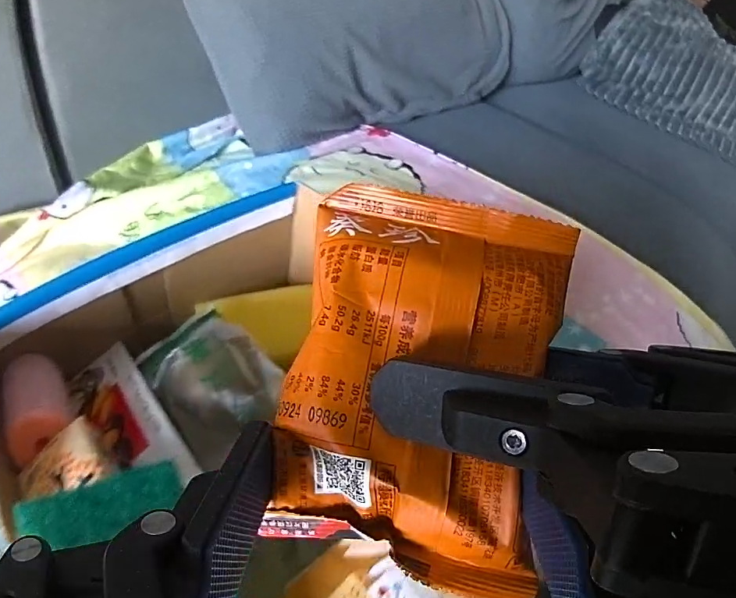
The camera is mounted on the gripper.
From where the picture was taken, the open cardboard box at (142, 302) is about 28.7 cm away.
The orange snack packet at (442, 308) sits 11.9 cm from the camera.
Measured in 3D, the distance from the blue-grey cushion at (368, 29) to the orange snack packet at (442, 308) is 56.6 cm.
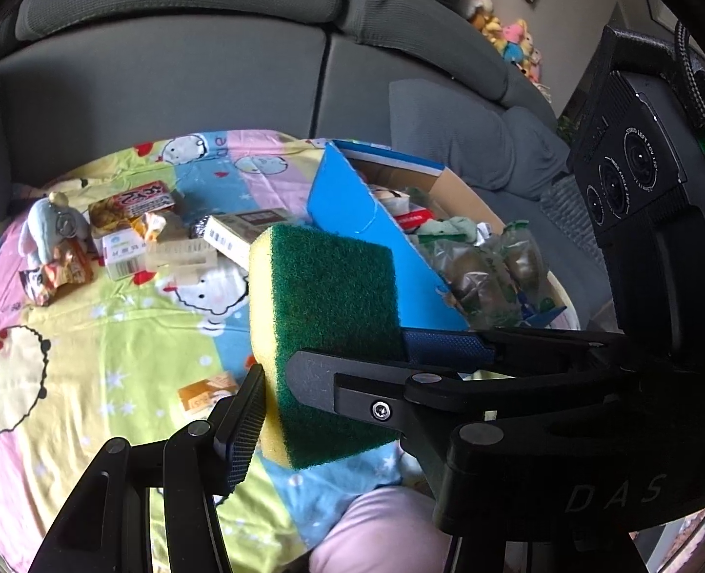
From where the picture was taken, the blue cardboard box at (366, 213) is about 31.2 cm away.
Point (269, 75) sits 52.2 cm from the camera.
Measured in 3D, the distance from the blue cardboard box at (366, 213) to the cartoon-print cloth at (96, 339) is 31.9 cm.
